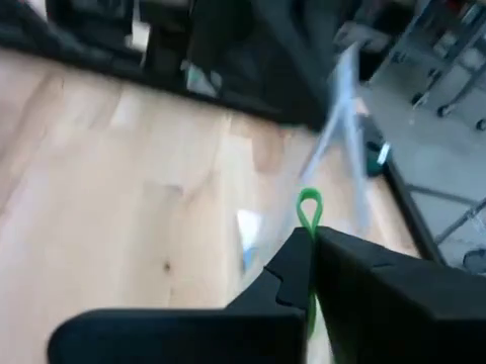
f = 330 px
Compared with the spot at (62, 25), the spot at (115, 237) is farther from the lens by 15.2 cm.
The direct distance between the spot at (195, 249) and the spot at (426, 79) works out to 390.0 cm.
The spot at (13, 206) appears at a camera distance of 29.3 cm.
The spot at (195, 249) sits 31.6 cm from the camera.
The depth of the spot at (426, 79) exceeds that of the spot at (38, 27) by 298.5 cm.
